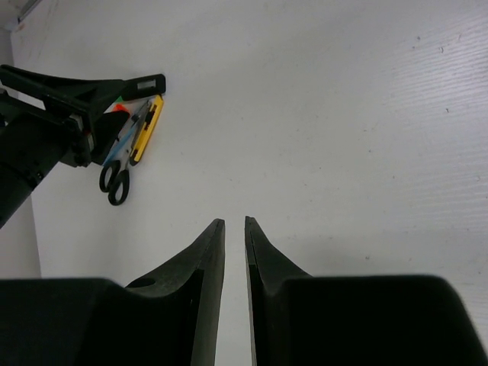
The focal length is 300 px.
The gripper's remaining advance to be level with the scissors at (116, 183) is 20.3 centimeters.
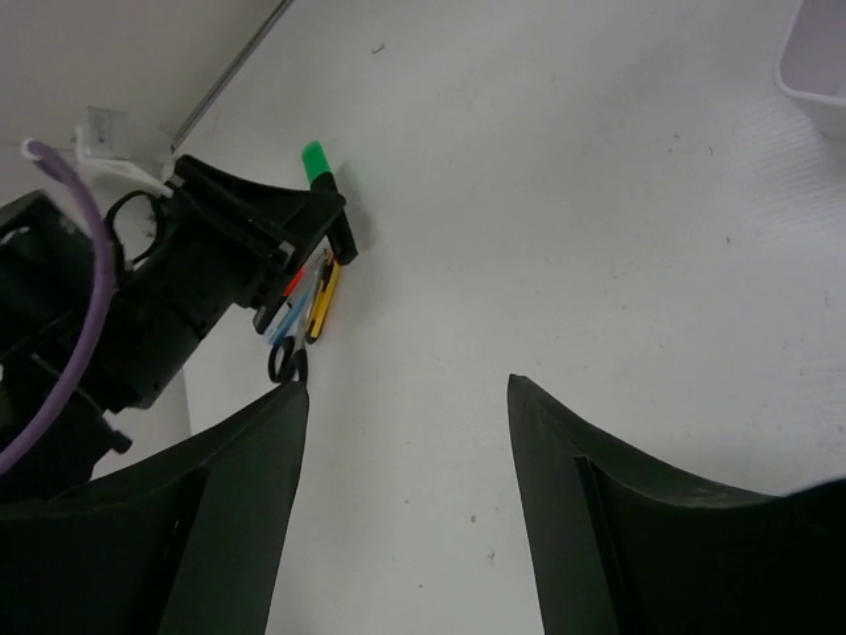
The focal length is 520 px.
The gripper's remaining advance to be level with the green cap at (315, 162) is 32.4 centimeters.
